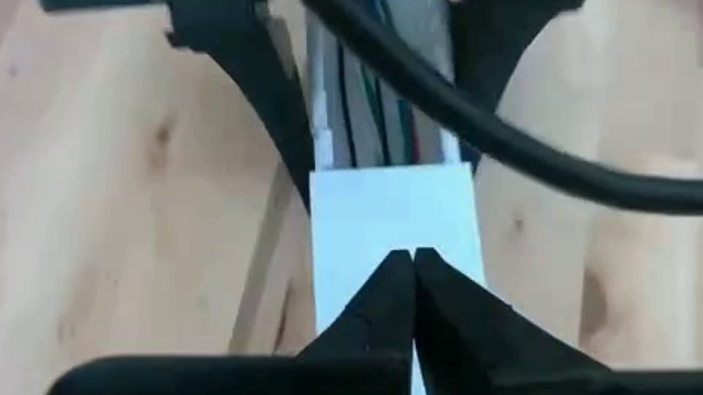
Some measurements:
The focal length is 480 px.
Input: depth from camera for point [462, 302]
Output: 7.8 centimetres
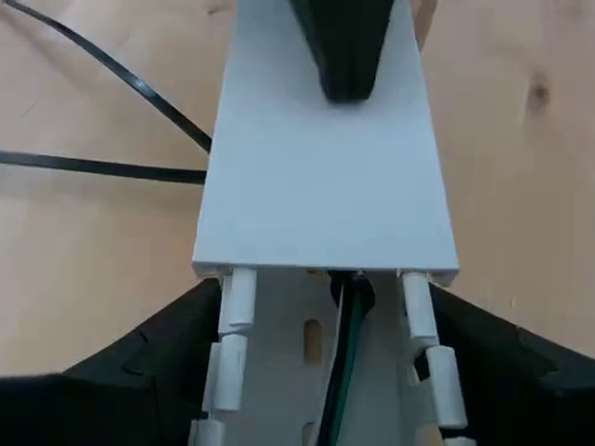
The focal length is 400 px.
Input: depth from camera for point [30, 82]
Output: 17.4 centimetres
